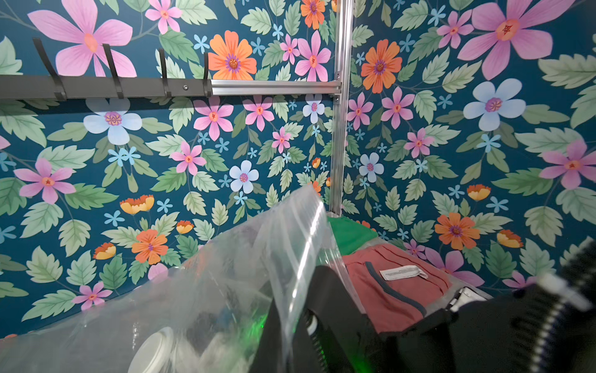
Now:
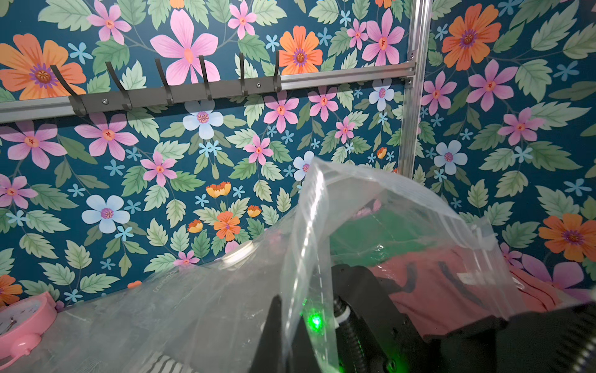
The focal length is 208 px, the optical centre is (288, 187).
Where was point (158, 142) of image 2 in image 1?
[45, 146]
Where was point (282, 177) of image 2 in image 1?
[217, 188]
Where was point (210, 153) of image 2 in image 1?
[125, 161]
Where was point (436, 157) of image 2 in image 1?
[360, 167]
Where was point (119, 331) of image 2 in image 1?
out of view
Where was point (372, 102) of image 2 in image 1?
[306, 115]
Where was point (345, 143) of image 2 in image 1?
[282, 152]
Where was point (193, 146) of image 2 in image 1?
[100, 153]
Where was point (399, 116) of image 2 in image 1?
[329, 129]
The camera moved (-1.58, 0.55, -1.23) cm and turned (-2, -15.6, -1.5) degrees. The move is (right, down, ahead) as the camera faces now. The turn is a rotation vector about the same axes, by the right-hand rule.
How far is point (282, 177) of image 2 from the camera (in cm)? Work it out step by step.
In image 1: (217, 188)
Lens distortion: small
Corrected for the turn = (217, 188) rotated by (2, 15.6, 1.5) degrees = (276, 180)
Shift in x = 276 - 282 = -6 px, too small to triangulate
Depth by eye ≈ 57.3 cm
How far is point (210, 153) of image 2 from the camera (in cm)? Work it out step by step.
In image 1: (125, 161)
Lens distortion: small
Corrected for the turn = (125, 161) rotated by (2, 15.6, 1.5) degrees = (202, 155)
Shift in x = 202 - 210 = -8 px, too small to triangulate
Depth by eye ≈ 50.0 cm
